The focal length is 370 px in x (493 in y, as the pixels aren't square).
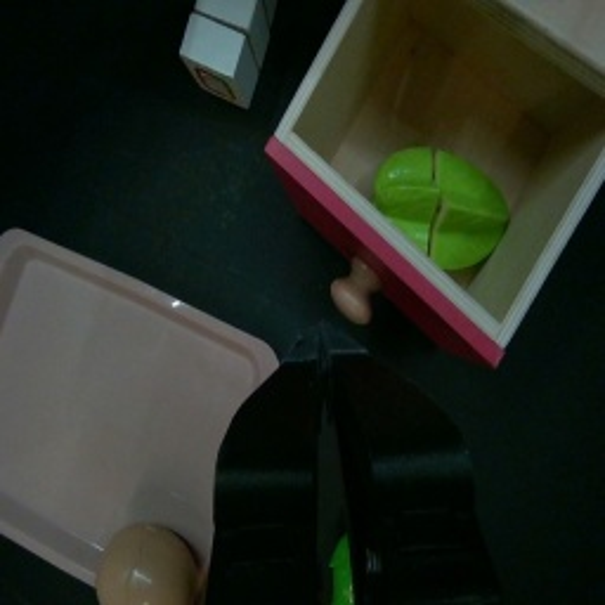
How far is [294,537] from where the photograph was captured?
0.234 feet

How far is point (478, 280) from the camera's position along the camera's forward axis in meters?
0.206

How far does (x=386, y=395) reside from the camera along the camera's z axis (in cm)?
9.2

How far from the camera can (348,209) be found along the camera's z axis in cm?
15.2

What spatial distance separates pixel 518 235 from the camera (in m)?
0.182

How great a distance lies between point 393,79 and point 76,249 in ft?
0.775

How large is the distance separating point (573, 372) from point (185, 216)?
0.856 feet

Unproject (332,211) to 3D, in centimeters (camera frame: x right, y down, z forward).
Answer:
(1.2, -3.1, 15.5)

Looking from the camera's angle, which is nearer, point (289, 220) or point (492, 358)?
point (492, 358)

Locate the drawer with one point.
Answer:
(398, 291)

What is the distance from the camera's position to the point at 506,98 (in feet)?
0.735

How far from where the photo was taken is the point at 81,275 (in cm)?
25.7

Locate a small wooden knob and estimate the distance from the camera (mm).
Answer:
(355, 294), 200 mm

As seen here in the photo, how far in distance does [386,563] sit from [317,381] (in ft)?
0.134

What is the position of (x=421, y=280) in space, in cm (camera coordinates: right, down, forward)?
(4.7, -0.9, 14.8)

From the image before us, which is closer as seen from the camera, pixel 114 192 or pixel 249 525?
pixel 249 525

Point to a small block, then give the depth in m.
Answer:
[230, 43], 0.225 m

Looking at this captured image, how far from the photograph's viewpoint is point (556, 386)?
0.227m

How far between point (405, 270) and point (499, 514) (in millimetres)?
153

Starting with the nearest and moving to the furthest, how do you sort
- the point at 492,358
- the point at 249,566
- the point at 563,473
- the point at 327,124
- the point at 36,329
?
the point at 249,566
the point at 492,358
the point at 327,124
the point at 563,473
the point at 36,329
